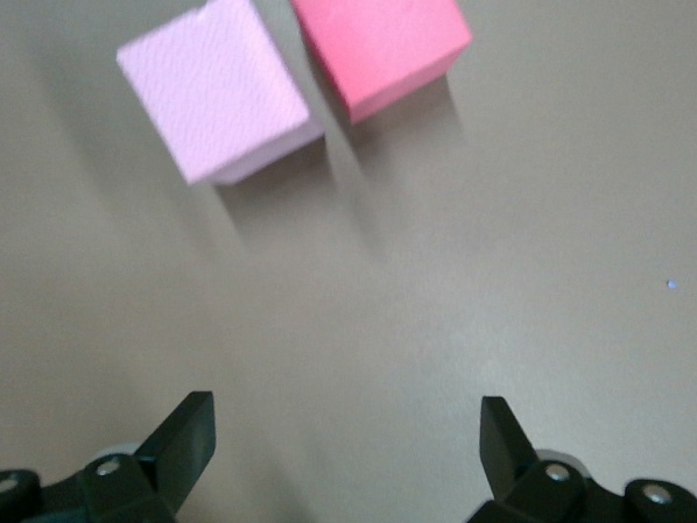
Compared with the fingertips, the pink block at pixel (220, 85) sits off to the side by 2.1 in to the left.
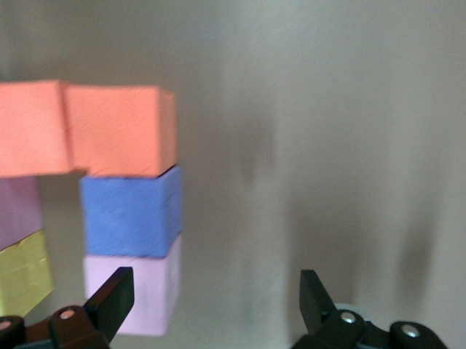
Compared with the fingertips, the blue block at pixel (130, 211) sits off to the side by 2.5 in to the left.
